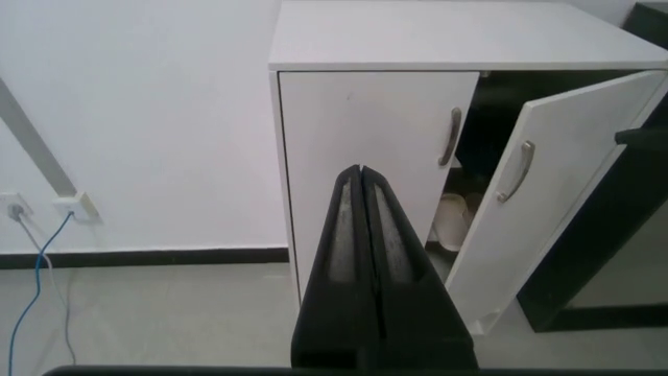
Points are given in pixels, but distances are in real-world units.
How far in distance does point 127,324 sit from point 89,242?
11.25 inches

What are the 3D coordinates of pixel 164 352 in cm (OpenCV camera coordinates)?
(-47.5, 45.7, 96.8)

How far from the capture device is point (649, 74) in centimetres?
45.3

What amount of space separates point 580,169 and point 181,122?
0.805 metres

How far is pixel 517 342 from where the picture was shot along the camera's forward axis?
101.5cm

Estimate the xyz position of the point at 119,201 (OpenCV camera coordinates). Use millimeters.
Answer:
(-595, 27, 959)

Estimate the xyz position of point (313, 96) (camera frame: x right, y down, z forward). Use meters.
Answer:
(-0.023, -0.121, 0.439)

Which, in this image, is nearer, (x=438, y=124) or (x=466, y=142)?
(x=438, y=124)

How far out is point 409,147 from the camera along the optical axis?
511mm

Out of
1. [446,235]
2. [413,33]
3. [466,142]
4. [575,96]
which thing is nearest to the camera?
[575,96]

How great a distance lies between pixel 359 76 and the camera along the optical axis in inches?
16.83

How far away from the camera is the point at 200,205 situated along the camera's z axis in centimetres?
98.7

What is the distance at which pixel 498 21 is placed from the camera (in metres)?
0.552

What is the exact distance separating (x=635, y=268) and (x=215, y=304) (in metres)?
1.121

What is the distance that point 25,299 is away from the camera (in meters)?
1.070

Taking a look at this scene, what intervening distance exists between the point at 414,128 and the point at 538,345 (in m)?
0.906

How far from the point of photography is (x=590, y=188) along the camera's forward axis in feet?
1.946

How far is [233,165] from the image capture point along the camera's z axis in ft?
2.934

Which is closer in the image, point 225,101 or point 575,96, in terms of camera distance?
point 575,96

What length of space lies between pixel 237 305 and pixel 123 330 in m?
0.331

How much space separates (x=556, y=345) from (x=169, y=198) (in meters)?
1.211

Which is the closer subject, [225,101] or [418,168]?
[418,168]

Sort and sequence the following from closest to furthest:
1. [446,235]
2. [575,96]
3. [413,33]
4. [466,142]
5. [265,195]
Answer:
[575,96] < [413,33] < [466,142] < [446,235] < [265,195]
